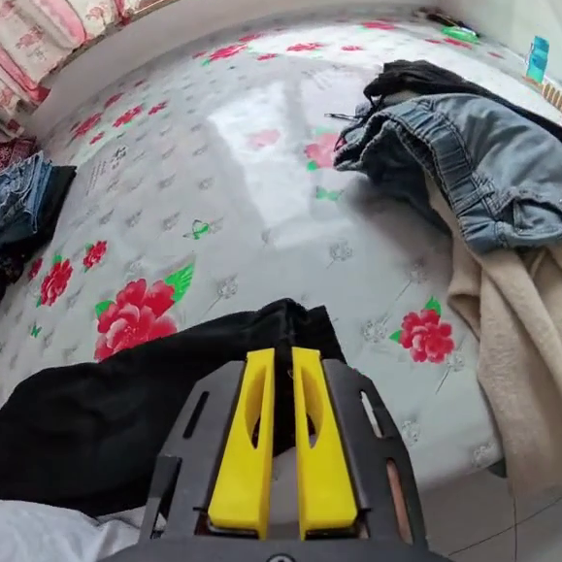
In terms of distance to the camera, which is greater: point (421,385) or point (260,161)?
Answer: point (260,161)
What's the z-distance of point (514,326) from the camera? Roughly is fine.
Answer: 14 inches
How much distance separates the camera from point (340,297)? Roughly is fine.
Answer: 22 inches
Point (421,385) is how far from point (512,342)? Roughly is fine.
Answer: 7 inches
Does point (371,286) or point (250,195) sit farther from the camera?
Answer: point (250,195)
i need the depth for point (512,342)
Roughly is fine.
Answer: 14 inches
